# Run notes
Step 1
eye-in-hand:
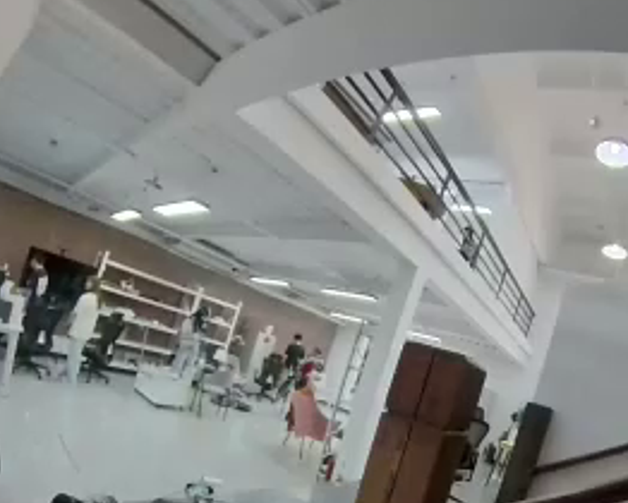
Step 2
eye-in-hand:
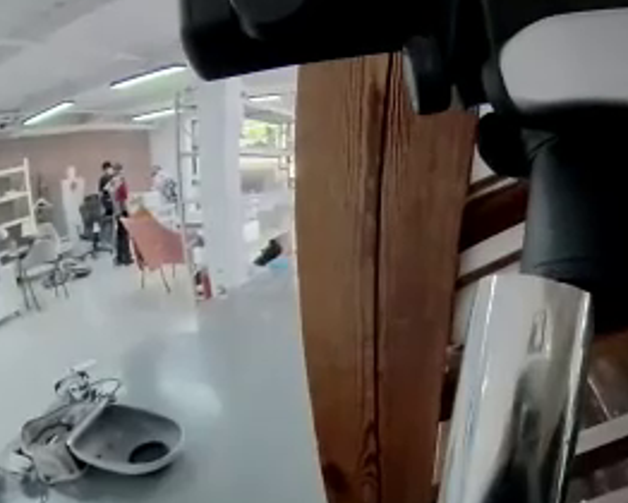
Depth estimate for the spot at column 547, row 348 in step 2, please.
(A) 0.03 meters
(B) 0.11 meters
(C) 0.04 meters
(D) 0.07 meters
(D) 0.07 meters
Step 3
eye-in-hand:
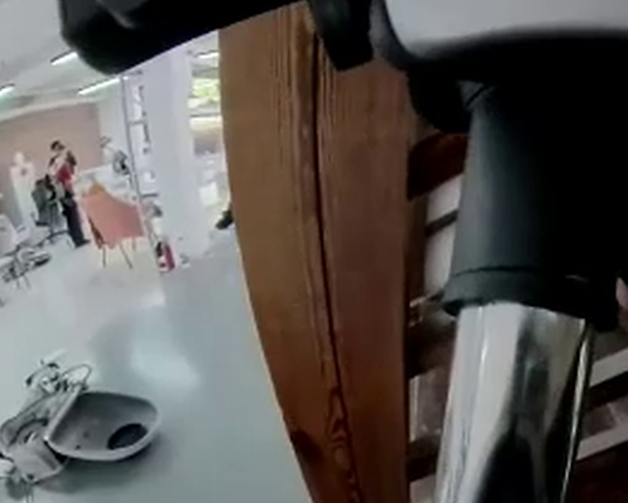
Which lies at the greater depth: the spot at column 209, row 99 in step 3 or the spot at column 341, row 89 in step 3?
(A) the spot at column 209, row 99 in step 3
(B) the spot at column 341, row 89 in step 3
(A) the spot at column 209, row 99 in step 3
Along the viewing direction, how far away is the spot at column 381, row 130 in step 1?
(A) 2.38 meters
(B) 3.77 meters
(B) 3.77 meters
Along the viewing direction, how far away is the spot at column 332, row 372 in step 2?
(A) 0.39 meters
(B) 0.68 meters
(A) 0.39 meters
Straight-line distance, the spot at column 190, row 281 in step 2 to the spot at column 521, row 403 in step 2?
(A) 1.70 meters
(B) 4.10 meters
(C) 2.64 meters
(B) 4.10 meters
